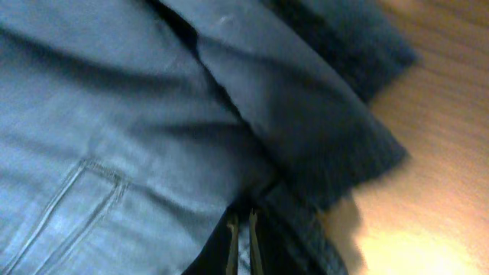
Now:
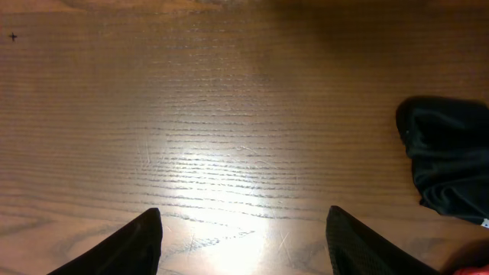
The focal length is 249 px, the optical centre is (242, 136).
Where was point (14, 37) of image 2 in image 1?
out of view
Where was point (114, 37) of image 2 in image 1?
out of view
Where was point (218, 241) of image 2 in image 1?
out of view
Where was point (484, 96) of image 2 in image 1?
out of view
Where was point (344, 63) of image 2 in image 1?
out of view
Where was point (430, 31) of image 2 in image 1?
out of view
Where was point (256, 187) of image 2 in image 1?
out of view
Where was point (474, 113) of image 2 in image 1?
out of view
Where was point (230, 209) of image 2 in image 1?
out of view
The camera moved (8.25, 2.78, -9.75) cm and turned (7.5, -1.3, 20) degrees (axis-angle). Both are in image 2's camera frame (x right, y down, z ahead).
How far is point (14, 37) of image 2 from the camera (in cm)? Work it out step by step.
Match in image 1: out of view, so can't triangulate
Estimated depth: about 18.7 cm
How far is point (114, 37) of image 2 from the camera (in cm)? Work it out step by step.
Match in image 1: out of view, so can't triangulate
Estimated depth: about 18.2 cm
